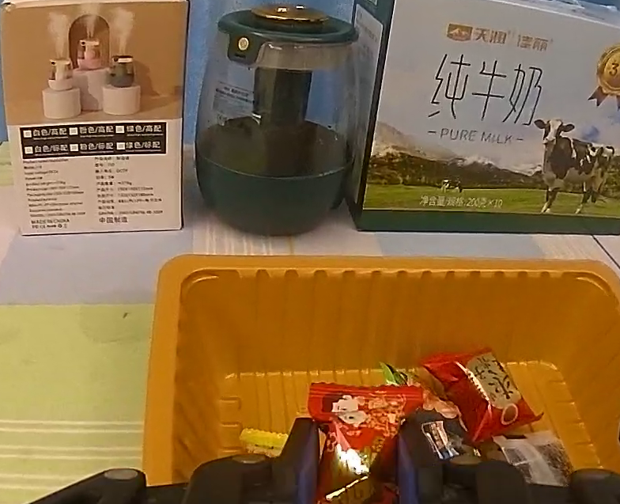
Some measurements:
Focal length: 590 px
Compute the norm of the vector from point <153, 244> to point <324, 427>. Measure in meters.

About 0.318 meters.

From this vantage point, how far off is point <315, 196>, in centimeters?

About 44.4 centimeters.

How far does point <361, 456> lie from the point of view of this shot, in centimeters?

About 14.2 centimeters.

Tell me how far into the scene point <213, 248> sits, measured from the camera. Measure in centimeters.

About 44.8 centimeters.

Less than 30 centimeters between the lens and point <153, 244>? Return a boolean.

False

